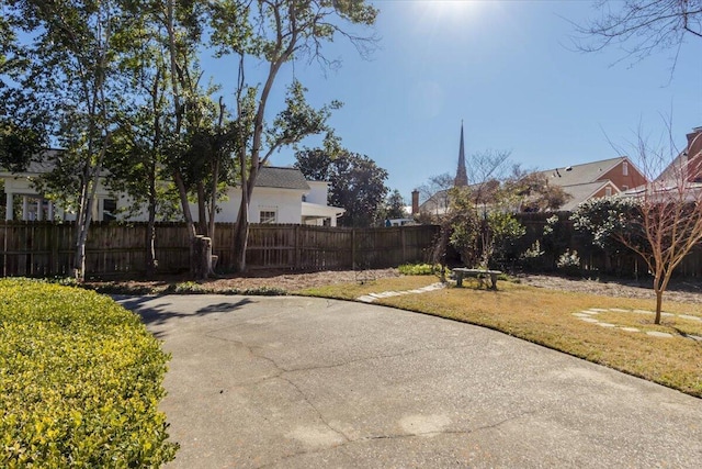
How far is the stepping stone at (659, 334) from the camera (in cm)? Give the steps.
Endpoints: (645, 332), (673, 336)
True span ≈ 40.2 cm
Span in pixels = √((673 - 645)² + (336 - 332)²) = 28 px
Focal length ≈ 380 px
Distance from the camera = focal length × true span / span in pixels = 380 × 40.2 / 28 = 545.6 cm
